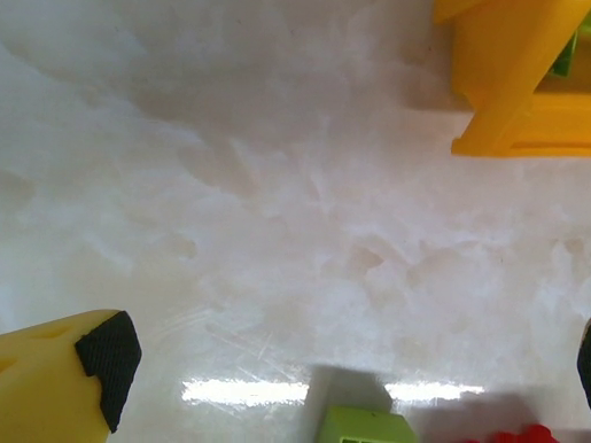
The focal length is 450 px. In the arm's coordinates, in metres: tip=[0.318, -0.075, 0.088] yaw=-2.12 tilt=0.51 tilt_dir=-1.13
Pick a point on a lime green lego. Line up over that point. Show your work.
Lime green lego: at (345, 425)
Going straight down, the gripper lands at: (294, 257)
Offset right in the picture ≈ 0.016 m
Offset up in the picture ≈ -0.059 m
Picture right, in the arm's axes = (cos(yaw), sin(yaw)) = (cos(-2.12), sin(-2.12)) = (-0.522, -0.853)
Picture up, in the arm's axes = (-sin(yaw), cos(yaw)) = (0.853, -0.522)
Move = offset right × picture right + offset up × picture up = 0.016 × (-0.522, -0.853) + (-0.059) × (0.853, -0.522) = (-0.059, 0.017) m
New position = tip + move = (0.318, -0.075) + (-0.059, 0.017) = (0.259, -0.058) m
Length of the move = √((-0.059)² + 0.017²) = 0.061 m
Lined up before moving (within 0.02 m)? 0.061 ≥ 0.02, so no
